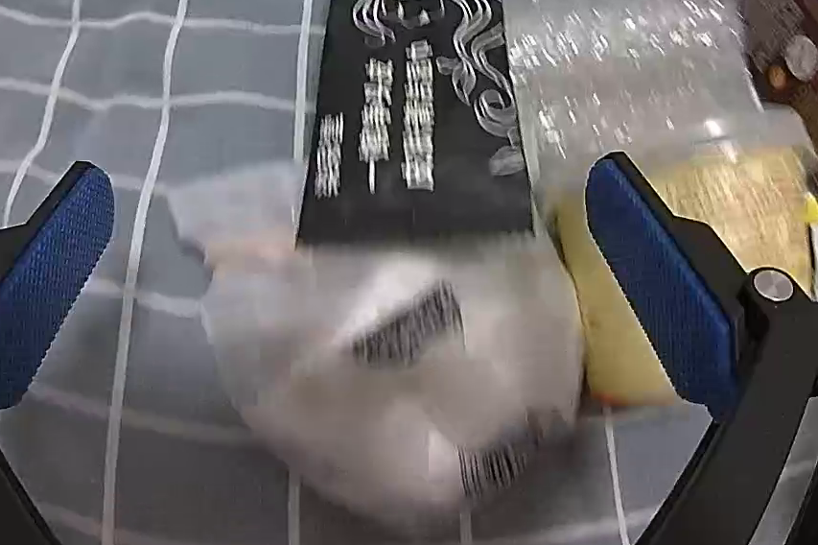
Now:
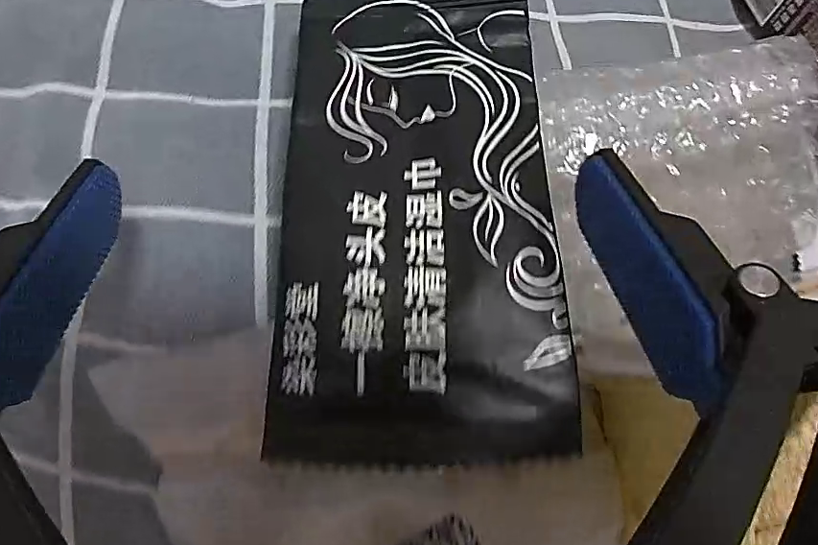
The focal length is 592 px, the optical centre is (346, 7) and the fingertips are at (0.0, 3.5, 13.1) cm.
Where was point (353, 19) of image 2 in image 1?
out of view
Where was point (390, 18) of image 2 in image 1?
out of view
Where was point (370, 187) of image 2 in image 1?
[381, 57]
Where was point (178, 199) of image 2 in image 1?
[239, 86]
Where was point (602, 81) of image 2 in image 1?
[557, 6]
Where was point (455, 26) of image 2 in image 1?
out of view
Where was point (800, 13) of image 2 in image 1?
out of view
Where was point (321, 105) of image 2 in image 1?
[349, 12]
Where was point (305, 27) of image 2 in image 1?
out of view
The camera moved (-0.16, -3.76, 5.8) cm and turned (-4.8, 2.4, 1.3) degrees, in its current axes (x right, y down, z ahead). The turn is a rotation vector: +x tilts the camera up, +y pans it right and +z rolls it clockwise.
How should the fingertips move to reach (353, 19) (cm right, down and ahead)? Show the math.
Match in image 1: out of view, so can't triangulate
Estimated depth ~ 15.3 cm
Right of the camera = (x - centre x) * depth / focal length = (353 - 346) * 15.3 / 592 = 0.2 cm
Down from the camera = (y - centre y) * depth / focal length = (19 - 7) * 15.3 / 592 = 0.3 cm
From the fingertips = (right, down, depth) - fingertips = (0.2, 0.3, 15.3) - (0.0, 3.5, 13.1) = (0.2, -3.2, 2.2) cm
Is that point where the fingertips would close? no
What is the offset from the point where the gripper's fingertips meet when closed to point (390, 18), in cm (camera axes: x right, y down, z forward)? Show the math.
Match in image 1: out of view, so can't triangulate
Estimated depth ~ 15.1 cm
Right of the camera = (x - centre x) * depth / focal length = (390 - 346) * 15.1 / 592 = 1.1 cm
Down from the camera = (y - centre y) * depth / focal length = (18 - 7) * 15.1 / 592 = 0.3 cm
From the fingertips = (right, down, depth) - fingertips = (1.1, 0.3, 15.1) - (0.0, 3.5, 13.1) = (1.1, -3.2, 2.0) cm
Is that point where the fingertips would close? no
